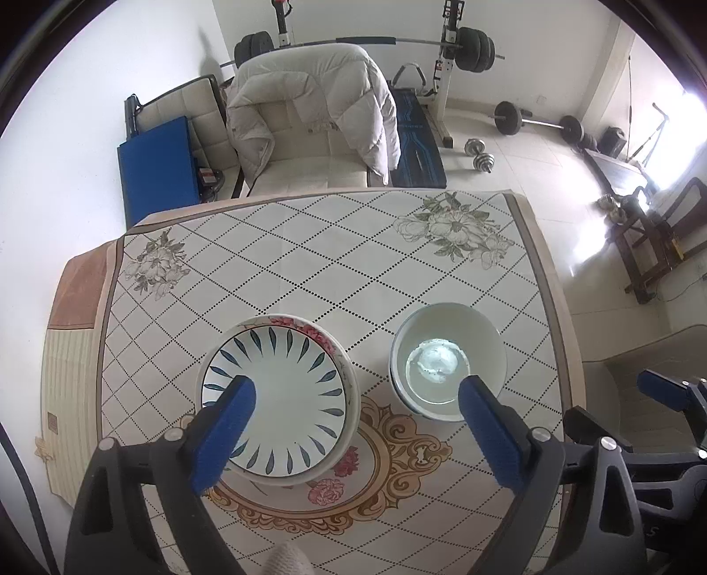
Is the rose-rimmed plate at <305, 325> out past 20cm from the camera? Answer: Yes
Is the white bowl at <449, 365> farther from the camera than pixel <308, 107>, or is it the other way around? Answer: pixel <308, 107>
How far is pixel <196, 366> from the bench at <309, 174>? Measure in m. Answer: 0.743
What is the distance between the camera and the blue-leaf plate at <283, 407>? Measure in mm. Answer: 295
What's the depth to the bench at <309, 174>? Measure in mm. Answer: 853
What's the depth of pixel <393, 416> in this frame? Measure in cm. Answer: 30.5
